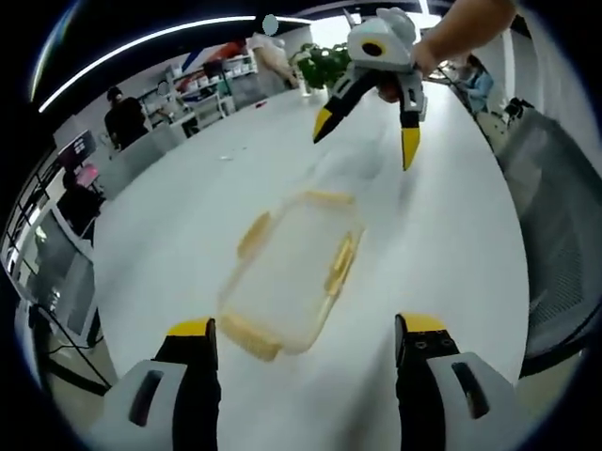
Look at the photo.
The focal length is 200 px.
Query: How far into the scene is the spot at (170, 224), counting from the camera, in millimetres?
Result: 308 millimetres
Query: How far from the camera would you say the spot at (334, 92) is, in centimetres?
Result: 22.2 centimetres
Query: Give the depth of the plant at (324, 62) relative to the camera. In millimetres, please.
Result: 586 millimetres
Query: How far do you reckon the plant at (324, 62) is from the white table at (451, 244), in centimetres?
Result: 78.4 centimetres
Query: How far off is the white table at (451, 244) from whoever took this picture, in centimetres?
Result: 18.0 centimetres
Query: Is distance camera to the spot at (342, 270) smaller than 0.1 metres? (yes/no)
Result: no
